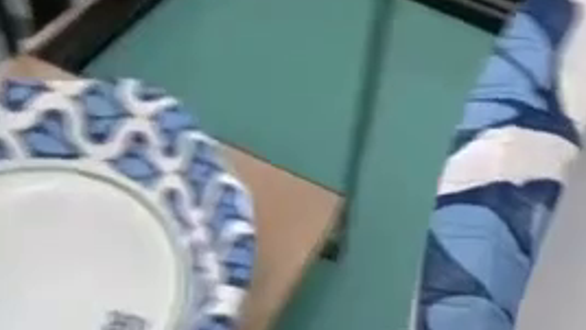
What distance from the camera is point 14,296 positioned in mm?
275

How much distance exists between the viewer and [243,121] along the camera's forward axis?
17.70 inches

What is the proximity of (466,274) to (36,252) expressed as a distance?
0.25 metres

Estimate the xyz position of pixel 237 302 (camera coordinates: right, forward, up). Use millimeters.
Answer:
(-21, 270, -53)

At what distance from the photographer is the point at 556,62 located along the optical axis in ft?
0.27

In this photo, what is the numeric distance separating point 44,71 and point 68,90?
109mm

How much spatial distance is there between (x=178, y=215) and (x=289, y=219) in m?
0.07

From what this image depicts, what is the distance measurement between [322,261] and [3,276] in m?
0.17

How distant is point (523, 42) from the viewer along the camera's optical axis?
84 millimetres

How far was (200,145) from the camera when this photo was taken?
1.002 ft

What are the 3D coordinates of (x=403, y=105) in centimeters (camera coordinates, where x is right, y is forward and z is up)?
(7.3, 46.7, 3.8)

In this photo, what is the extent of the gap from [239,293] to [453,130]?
0.23 meters

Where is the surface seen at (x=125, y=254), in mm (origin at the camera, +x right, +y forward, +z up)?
(-66, 289, -36)

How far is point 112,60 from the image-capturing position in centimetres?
47.4

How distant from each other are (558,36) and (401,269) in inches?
12.24

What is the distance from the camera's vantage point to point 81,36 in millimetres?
470

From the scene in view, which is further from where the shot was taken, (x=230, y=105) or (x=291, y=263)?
(x=230, y=105)

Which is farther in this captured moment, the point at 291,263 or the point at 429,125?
the point at 429,125

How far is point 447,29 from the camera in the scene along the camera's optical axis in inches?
20.32

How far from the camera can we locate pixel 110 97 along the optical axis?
12.26 inches
